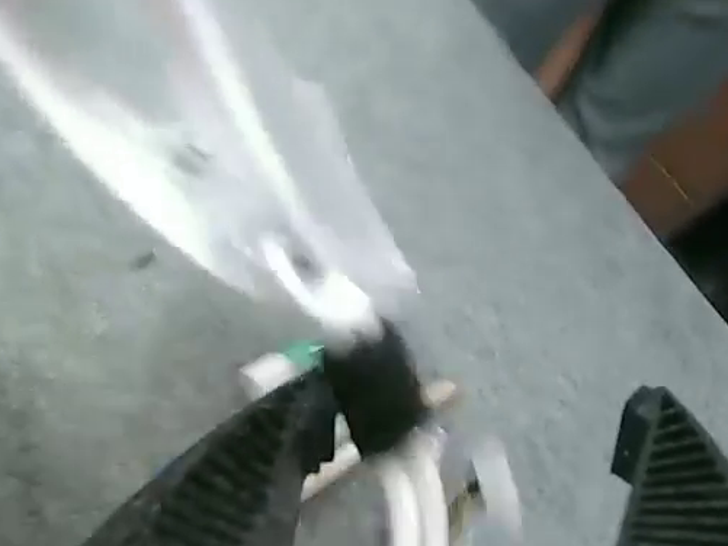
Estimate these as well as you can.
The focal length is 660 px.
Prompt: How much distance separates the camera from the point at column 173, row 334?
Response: Its depth is about 0.329 meters.

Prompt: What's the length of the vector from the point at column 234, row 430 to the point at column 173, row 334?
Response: Around 0.234 meters, point to point.

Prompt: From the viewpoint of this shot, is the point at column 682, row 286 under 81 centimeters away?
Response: Yes

